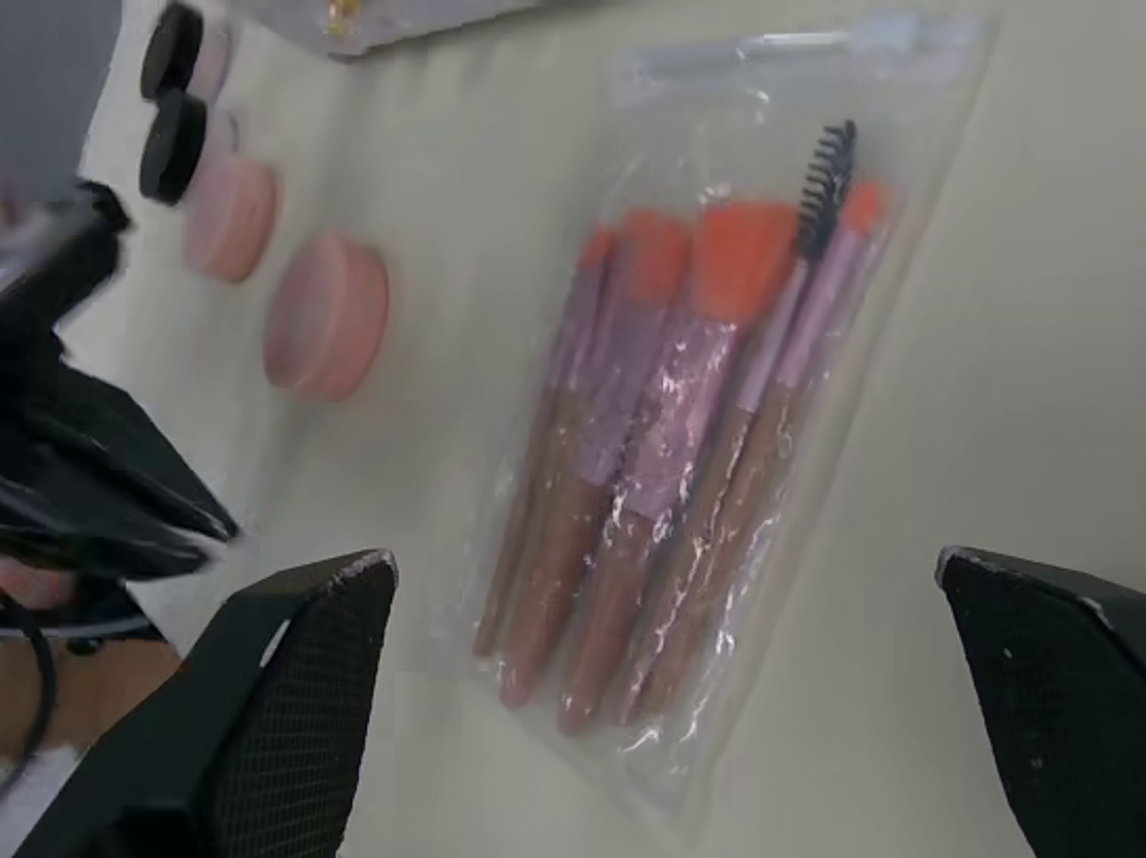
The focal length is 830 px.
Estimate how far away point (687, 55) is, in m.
0.177
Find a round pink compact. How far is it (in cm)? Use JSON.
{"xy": [328, 313], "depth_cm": 25.5}
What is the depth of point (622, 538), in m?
0.164
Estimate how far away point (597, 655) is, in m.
0.164
